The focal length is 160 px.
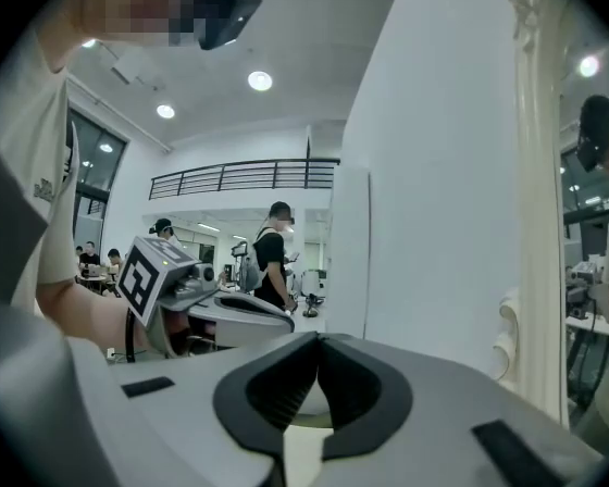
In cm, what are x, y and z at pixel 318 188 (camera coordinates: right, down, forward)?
(29.1, -121.8, 353.0)

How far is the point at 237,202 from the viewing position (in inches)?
148.18

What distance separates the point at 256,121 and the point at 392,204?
4712mm

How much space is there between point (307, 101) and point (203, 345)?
474.0cm

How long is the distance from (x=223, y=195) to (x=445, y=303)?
448.1cm

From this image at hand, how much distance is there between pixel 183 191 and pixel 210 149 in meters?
1.45

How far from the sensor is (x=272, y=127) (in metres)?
3.97

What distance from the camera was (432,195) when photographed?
0.38 metres

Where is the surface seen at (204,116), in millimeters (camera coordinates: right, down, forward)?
(-2773, -3486, 3556)

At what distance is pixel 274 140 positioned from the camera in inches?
155.29

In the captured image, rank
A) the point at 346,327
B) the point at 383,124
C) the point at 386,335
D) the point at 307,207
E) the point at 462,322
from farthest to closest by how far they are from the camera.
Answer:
the point at 307,207
the point at 346,327
the point at 383,124
the point at 386,335
the point at 462,322

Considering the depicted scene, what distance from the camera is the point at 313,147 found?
3.98 metres

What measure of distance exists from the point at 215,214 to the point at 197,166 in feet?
5.22

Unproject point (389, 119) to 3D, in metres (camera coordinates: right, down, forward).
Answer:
(0.413, -0.632, 0.650)

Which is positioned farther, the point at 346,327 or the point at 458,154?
the point at 346,327

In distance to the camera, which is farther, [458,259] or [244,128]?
[244,128]

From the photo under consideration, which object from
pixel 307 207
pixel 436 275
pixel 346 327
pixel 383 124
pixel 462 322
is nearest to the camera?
pixel 462 322

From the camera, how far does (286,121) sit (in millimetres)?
3762

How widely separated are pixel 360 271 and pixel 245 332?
3.176ft

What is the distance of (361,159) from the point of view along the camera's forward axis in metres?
1.35

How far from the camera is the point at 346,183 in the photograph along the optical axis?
108.3 centimetres

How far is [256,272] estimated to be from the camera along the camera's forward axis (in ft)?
4.29

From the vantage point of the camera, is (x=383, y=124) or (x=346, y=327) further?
(x=346, y=327)
